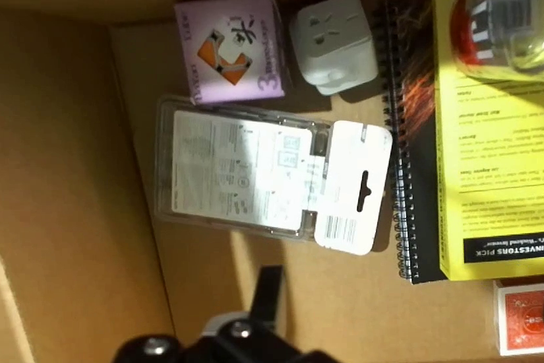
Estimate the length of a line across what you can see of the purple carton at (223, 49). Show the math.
True size ~ 6.1 cm
Edge pixels: (183, 53), (280, 45)
Apparent size = sqrt((280 - 183)**2 + (53 - 45)**2) = 97 px
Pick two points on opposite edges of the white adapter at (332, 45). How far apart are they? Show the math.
True size ~ 5.0 cm
Edge pixels: (296, 58), (371, 33)
Apparent size = sqrt((371 - 296)**2 + (58 - 33)**2) = 79 px
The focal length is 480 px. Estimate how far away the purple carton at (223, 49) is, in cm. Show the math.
Depth = focal length * true size / apparent size = 480 * 6.1 / 97 = 30.2 cm
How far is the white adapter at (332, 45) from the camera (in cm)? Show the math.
Depth = focal length * true size / apparent size = 480 * 5.0 / 79 = 30.4 cm
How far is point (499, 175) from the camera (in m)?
0.342
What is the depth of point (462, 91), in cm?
32.5
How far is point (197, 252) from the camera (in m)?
0.418
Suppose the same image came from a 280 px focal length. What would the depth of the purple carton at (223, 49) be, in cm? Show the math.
Depth = focal length * true size / apparent size = 280 * 6.1 / 97 = 17.6 cm
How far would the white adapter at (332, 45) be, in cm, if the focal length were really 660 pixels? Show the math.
Depth = focal length * true size / apparent size = 660 * 5.0 / 79 = 41.8 cm
